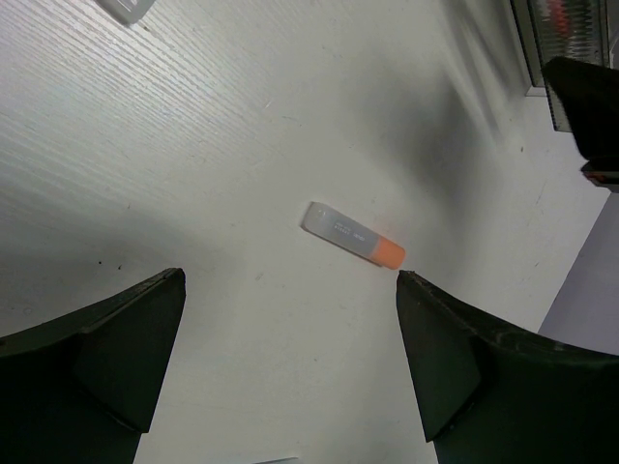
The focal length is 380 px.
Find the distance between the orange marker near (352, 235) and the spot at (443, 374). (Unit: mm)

Approximately 214 mm.

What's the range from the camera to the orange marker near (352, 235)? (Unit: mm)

Approximately 309 mm.

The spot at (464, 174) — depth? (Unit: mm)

Approximately 405 mm.

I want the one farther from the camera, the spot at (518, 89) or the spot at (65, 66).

The spot at (518, 89).

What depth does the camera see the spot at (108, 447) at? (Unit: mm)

Approximately 94 mm.

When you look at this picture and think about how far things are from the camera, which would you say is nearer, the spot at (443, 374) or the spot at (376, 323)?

The spot at (443, 374).

